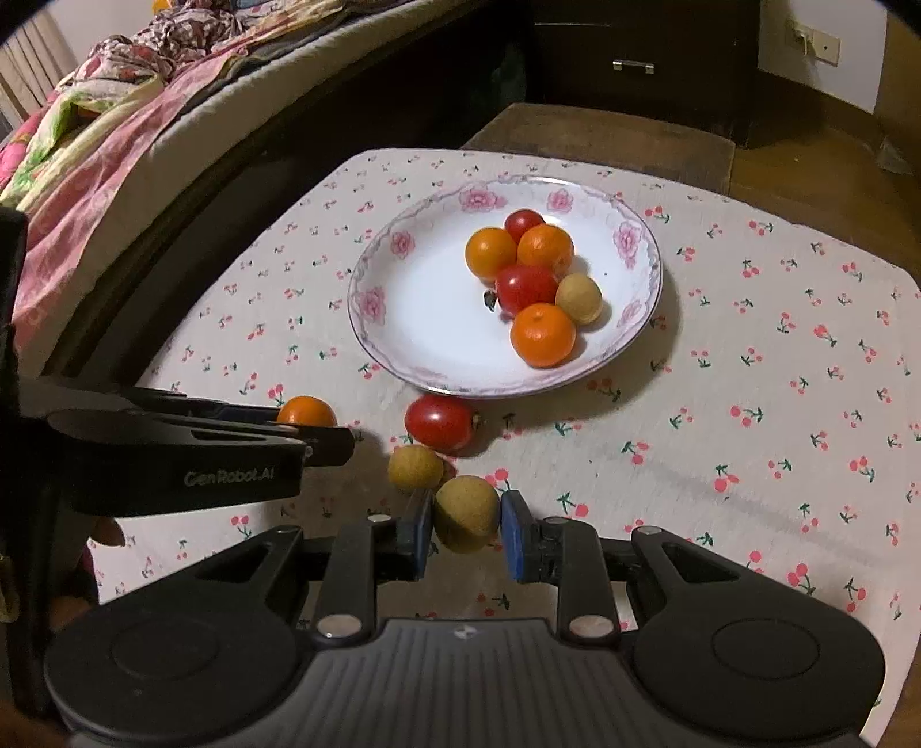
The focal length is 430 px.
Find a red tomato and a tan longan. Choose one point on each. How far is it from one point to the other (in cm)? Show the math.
Red tomato: at (441, 422), depth ≈ 20.7 cm
Tan longan: at (467, 514), depth ≈ 13.6 cm
Offset across the image ≈ 2.9 cm
Depth offset = 20.7 − 13.6 = 7.1 cm
Distance = √(offset across the image² + depth offset²) = √(2.9² + 7.1²) = 7.7 cm
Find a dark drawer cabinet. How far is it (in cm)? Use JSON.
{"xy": [634, 64], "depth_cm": 67.1}
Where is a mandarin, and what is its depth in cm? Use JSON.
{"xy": [307, 412], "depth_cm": 20.1}
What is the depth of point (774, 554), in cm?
15.4
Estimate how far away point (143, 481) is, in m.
0.09
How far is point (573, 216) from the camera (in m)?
0.27
